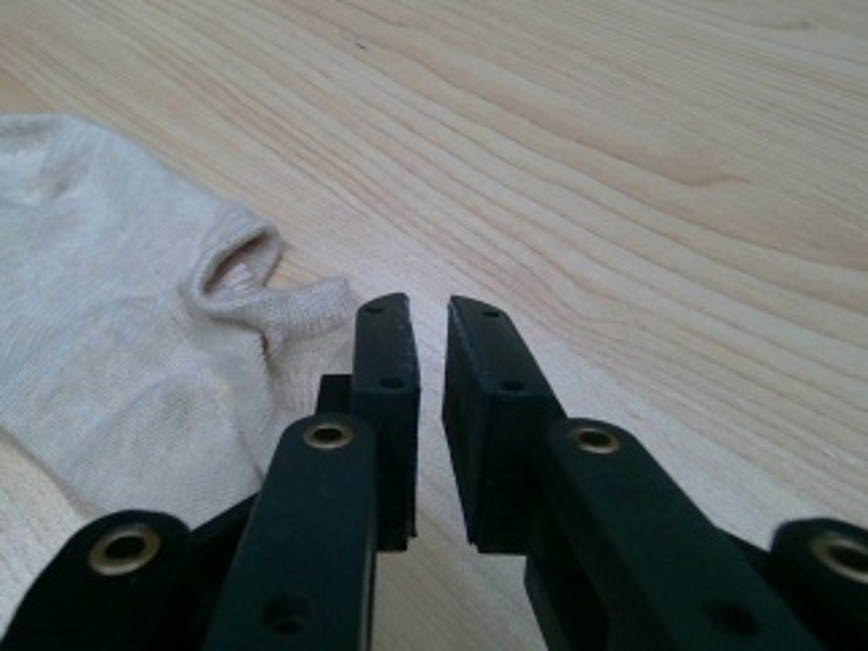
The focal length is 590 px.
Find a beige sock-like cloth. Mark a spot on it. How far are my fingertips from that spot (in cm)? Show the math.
Where the fingertips would meet: at (425, 359), depth: about 11.2 cm
Beige sock-like cloth: at (77, 269), depth: about 16.4 cm
Forward = object depth - fingertip depth = 16.4 - 11.2 = 5.2 cm
Right of the fingertips: about -9.3 cm
Down from the fingertips: about -2.2 cm
Distance = sqrt(forward^2 + right^2 + down^2) = sqrt(5.2^2 + (-9.3)^2 + (-2.2)^2) = 10.9 cm
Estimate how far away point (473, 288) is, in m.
0.16
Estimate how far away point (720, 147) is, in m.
0.18
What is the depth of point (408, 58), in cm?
21.7
